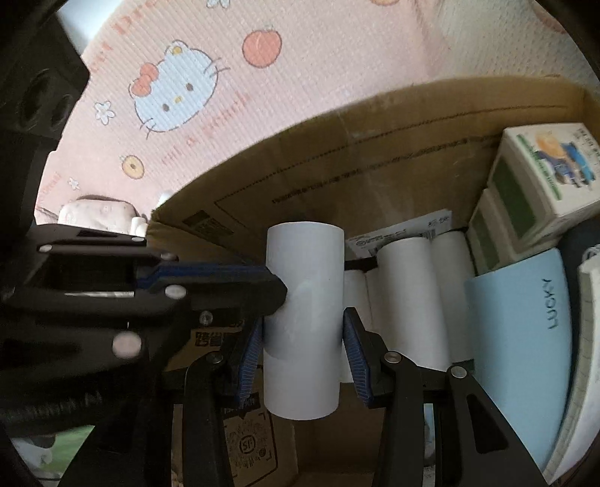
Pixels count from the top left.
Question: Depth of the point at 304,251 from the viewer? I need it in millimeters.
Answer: 105 millimeters.

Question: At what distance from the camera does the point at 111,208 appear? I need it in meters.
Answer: 0.468 meters.

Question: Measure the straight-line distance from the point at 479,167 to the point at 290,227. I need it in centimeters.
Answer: 11.0 centimeters.

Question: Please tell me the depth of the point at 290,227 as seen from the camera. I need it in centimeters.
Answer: 10.7 centimeters.

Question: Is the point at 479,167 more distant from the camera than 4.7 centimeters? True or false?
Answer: True.

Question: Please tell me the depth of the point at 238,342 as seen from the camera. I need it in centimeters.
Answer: 8.6 centimeters.

